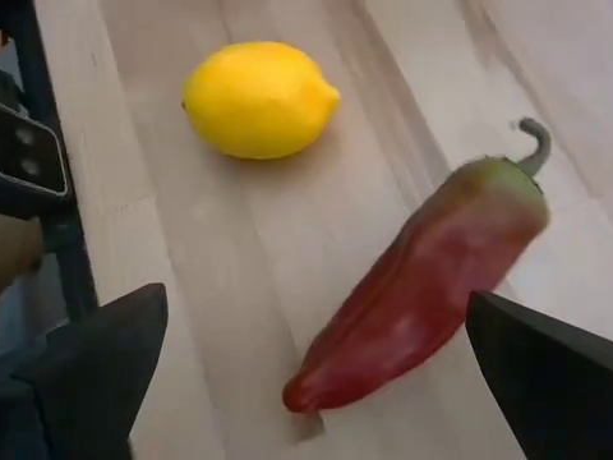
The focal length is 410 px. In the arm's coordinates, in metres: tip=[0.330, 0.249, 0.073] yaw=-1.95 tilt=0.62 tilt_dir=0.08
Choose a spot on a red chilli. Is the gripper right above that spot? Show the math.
Red chilli: at (422, 288)
Going straight down, the gripper lands at: (354, 304)
Offset right in the picture ~ 0.026 m
Offset up in the picture ~ 0.006 m
Picture right, in the arm's axes = (cos(yaw), sin(yaw)) = (cos(-1.95), sin(-1.95)) = (-0.370, -0.929)
Picture up, in the arm's axes = (-sin(yaw), cos(yaw)) = (0.929, -0.370)
Move = offset right * picture right + offset up * picture up = 0.026 * (-0.370, -0.929) + 0.006 * (0.929, -0.370) = (-0.004, -0.026) m
Target = tip + move = (0.330, 0.249) + (-0.004, -0.026) = (0.326, 0.223) m
Distance to move = sqrt((-0.004)**2 + (-0.026)**2) = 0.026 m
Lined up (within 0.02 m)? 0.026 >= 0.02, so no
